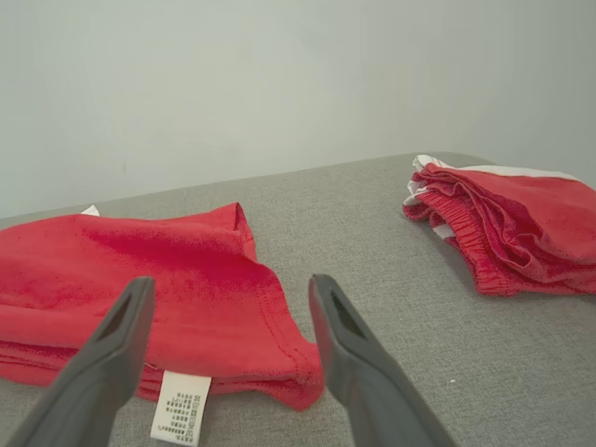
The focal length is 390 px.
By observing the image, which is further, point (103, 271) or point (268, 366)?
point (103, 271)

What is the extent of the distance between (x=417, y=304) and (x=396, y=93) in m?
0.496

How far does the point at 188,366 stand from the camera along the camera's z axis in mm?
176

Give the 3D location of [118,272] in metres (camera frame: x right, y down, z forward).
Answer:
(-0.123, 0.033, 0.250)

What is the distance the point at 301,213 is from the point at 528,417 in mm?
236

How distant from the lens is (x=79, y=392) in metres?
0.064

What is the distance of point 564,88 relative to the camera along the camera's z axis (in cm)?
73.4

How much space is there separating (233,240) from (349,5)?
498 mm

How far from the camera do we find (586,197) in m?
0.331

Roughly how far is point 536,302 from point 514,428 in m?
0.096

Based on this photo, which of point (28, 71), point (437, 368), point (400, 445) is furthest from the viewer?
point (28, 71)

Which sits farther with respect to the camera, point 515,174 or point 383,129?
point 383,129

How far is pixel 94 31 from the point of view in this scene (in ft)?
1.763

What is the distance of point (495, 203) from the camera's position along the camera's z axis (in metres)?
0.264

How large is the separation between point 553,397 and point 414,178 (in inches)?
8.02

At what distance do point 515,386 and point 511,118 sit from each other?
0.644m

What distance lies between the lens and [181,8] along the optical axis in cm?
55.4

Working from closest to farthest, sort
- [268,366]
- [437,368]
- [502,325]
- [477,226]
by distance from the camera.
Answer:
[268,366], [437,368], [502,325], [477,226]

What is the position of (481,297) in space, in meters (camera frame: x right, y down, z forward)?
(0.117, 0.048, 0.259)

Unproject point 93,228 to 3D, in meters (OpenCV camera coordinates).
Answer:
(-0.154, 0.002, 0.276)

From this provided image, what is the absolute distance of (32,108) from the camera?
1.812 feet

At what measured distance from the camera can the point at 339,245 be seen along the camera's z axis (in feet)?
1.037

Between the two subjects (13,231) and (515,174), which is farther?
(515,174)
